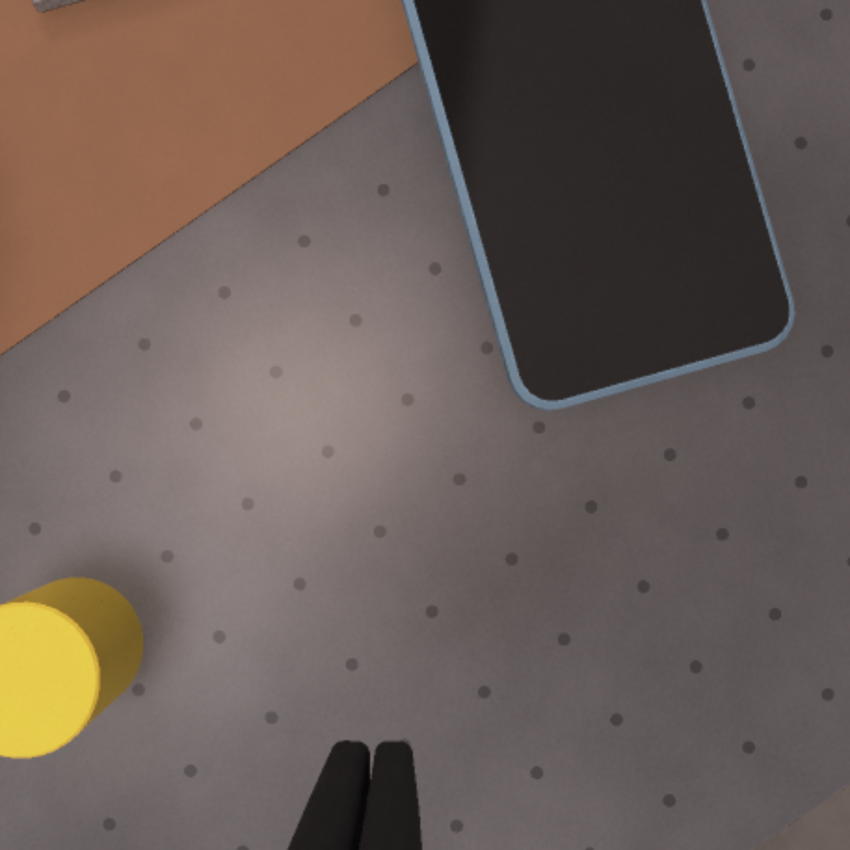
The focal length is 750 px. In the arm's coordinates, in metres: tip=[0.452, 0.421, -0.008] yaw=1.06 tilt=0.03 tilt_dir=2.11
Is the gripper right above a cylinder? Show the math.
Cylinder: pixel (43, 666)
Spot straight below the gripper: (385, 674)
Gap right in the picture ≈ -0.070 m
Gap up in the picture ≈ 0.010 m
Picture right, in the arm's axes = (cos(yaw), sin(yaw)) = (cos(1.06), sin(1.06)) = (0.489, 0.872)
Picture up, in the arm's axes = (-sin(yaw), cos(yaw)) = (-0.872, 0.489)
Move = gap right × picture right + gap up × picture up = -0.070 × (0.489, 0.872) + 0.010 × (-0.872, 0.489) = (-0.043, -0.056) m
New position = tip + move = (0.452, 0.421) + (-0.043, -0.056) = (0.409, 0.365) m
Length of the move = √((-0.043)² + (-0.056)²) = 0.071 m
Lined up (within 0.02 m)? 0.071 ≥ 0.02, so no
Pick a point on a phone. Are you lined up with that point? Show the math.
Phone: pixel (596, 168)
Spot straight below the gripper: (385, 674)
Gap right in the picture ≈ 0.050 m
Gap up in the picture ≈ 0.122 m
Picture right, in the arm's axes = (cos(yaw), sin(yaw)) = (cos(1.06), sin(1.06)) = (0.489, 0.872)
Picture up, in the arm's axes = (-sin(yaw), cos(yaw)) = (-0.872, 0.489)
Move = gap right × picture right + gap up × picture up = 0.050 × (0.489, 0.872) + 0.122 × (-0.872, 0.489) = (-0.082, 0.103) m
New position = tip + move = (0.452, 0.421) + (-0.082, 0.103) = (0.370, 0.524) m
Length of the move = √((-0.082)² + 0.103²) = 0.132 m
Lined up (within 0.02 m)? 0.132 ≥ 0.02, so no
